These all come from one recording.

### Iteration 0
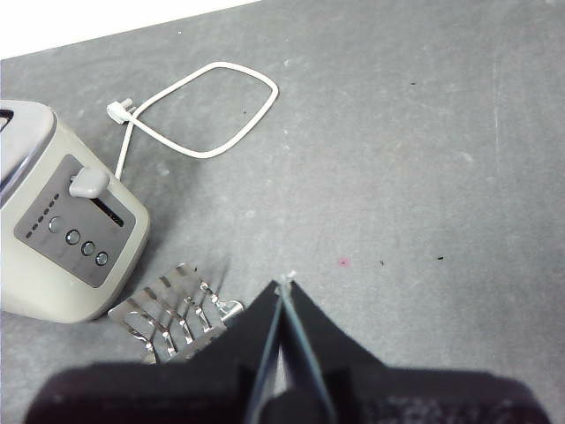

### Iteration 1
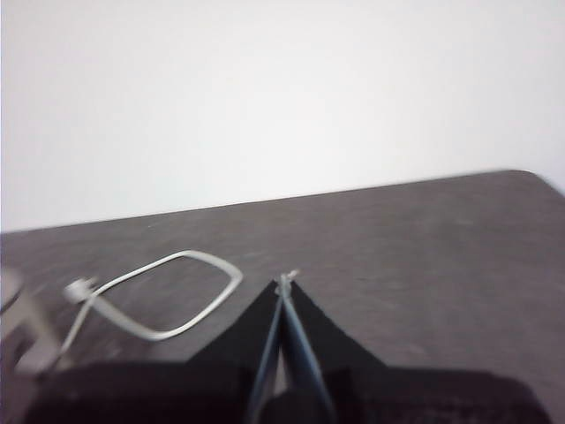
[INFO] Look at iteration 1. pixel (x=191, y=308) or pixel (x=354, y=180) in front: Pixel (x=191, y=308).
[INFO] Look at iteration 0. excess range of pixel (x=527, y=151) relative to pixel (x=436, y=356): 3.3 inches.
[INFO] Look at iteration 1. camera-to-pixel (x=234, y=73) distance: 27.7 inches.
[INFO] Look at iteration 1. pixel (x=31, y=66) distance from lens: 27.7 inches.
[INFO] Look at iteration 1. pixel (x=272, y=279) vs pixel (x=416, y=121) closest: Pixel (x=272, y=279).
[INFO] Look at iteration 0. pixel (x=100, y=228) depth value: 14.8 inches.
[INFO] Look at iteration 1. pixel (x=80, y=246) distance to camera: 29.6 inches.
